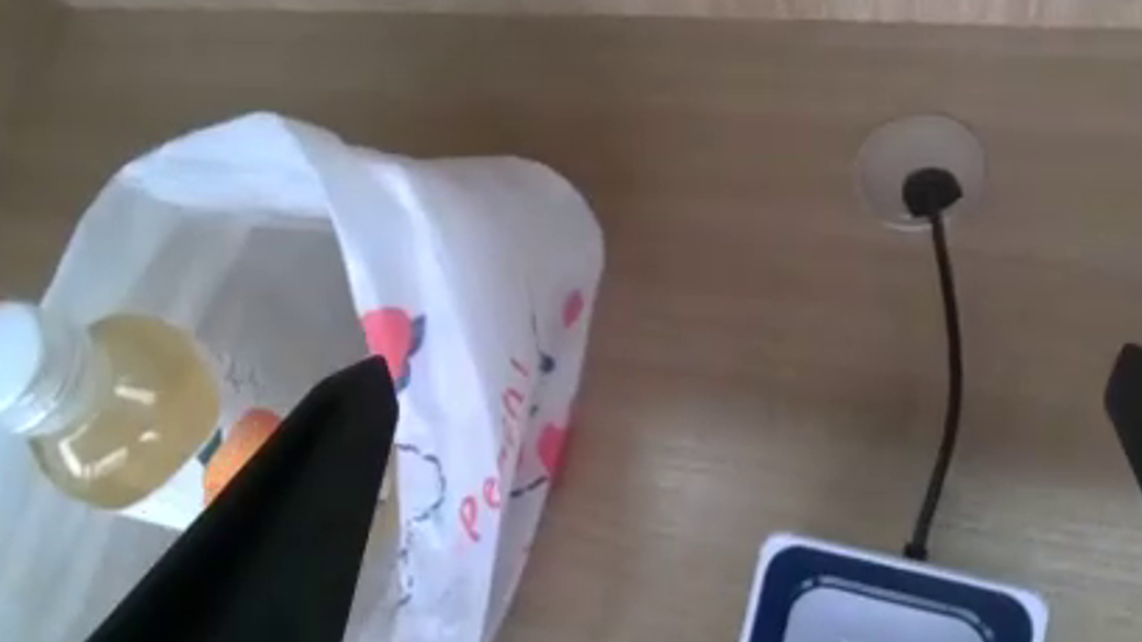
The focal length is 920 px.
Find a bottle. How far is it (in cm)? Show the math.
Location: (104, 389)
Edge pixels: (59, 485), (109, 317)
Apparent span = √((109 − 59)² + (485 − 317)²) = 175 px
Actual span ≈ 6.0 cm
Depth = focal length × actual span ÷ apparent span = 920 × 6.0 ÷ 175 = 31.5 cm
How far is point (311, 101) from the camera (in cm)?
54.7
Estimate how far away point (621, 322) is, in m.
0.44
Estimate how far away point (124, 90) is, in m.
0.59
